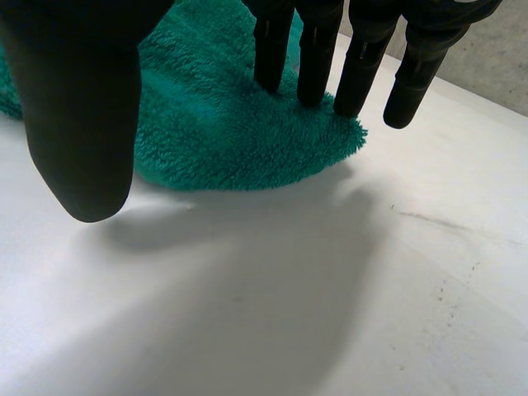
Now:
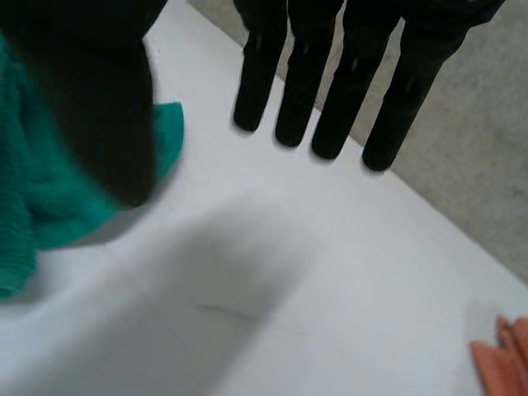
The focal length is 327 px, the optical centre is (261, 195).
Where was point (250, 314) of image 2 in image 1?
[455, 223]
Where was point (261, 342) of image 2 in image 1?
[482, 248]
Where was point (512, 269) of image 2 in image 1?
out of view
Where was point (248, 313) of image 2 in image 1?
[452, 222]
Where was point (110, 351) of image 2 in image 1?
[337, 245]
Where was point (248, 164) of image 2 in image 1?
[379, 104]
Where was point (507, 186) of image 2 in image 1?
out of view
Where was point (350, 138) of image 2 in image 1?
[460, 88]
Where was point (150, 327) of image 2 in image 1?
[364, 228]
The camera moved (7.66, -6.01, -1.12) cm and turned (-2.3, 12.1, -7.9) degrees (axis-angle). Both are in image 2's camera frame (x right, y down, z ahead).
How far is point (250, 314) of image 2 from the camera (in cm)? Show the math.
In image 1: (455, 223)
Lens distortion: small
Without the rotation = (455, 223) rotated by (2.3, -12.1, 7.9) degrees = (366, 227)
Parallax in x = 366 − 250 = 116 px
Pixels from centre = 366 − 261 = 105 px
Depth = (focal length × move right − pixels from centre × move ahead) ÷ parallax = (327 × 7.66 − 105 × (-1.12)) ÷ 116 = (2504.82 − (-117.6)) ÷ 116 = 2622.42 ÷ 116 = 22.6 cm
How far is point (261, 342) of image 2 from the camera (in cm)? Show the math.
In image 1: (482, 248)
Lens distortion: small
Without the rotation = (482, 248) rotated by (2.3, -12.1, 7.9) degrees = (385, 252)
Parallax in x = 385 − 261 = 124 px
Pixels from centre = 385 − 261 = 124 px
Depth = (focal length × move right − pixels from centre × move ahead) ÷ parallax = (327 × 7.66 − 124 × (-1.12)) ÷ 124 = (2504.82 − (-138.88)) ÷ 124 = 2643.7 ÷ 124 = 21.3 cm
